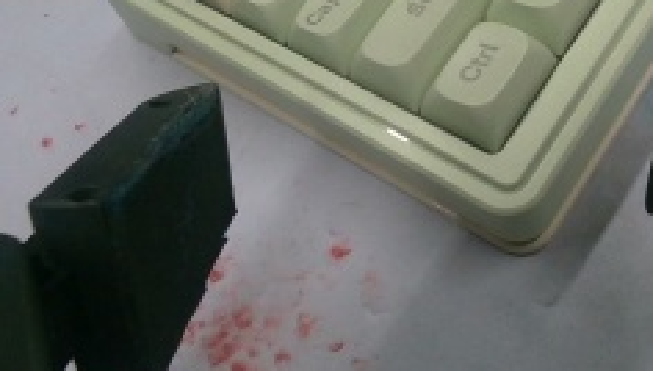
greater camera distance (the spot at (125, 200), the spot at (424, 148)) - the spot at (424, 148)
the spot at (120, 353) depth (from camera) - 82 millimetres
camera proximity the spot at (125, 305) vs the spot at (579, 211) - the spot at (125, 305)
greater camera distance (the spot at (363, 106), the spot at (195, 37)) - the spot at (195, 37)
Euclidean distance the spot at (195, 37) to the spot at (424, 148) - 67 millimetres
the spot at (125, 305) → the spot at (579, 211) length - 86 millimetres
